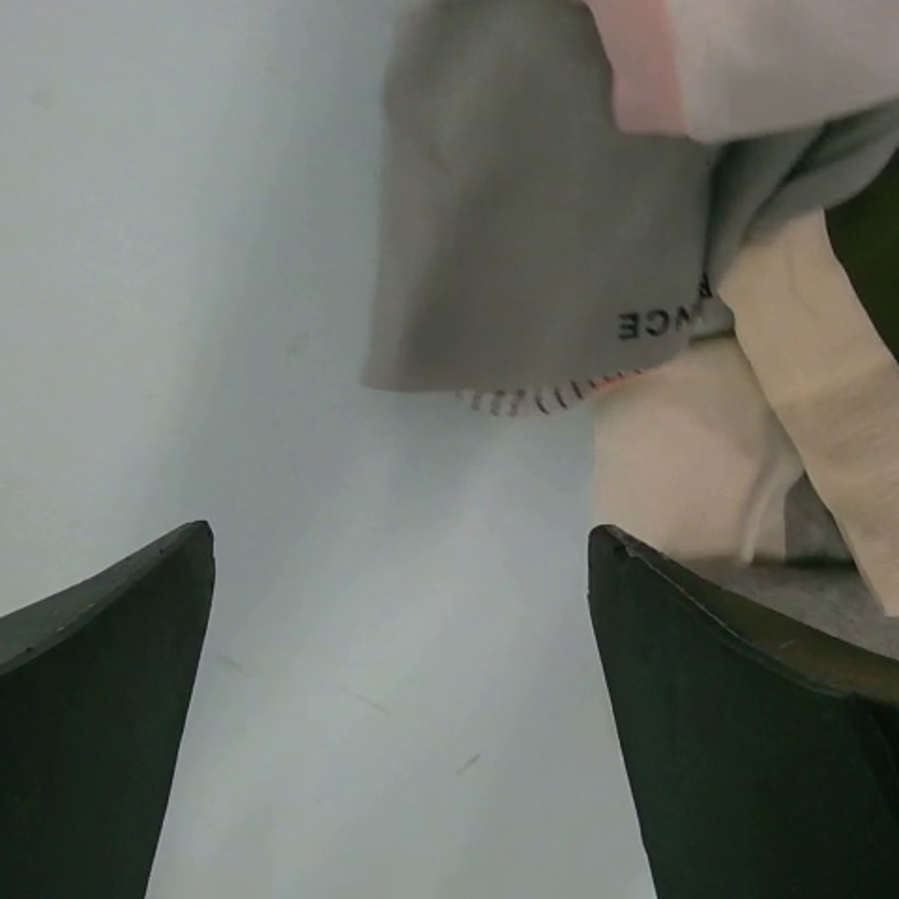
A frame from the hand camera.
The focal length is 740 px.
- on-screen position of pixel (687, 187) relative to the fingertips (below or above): above
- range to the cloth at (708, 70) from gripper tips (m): 0.124
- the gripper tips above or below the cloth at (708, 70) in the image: below
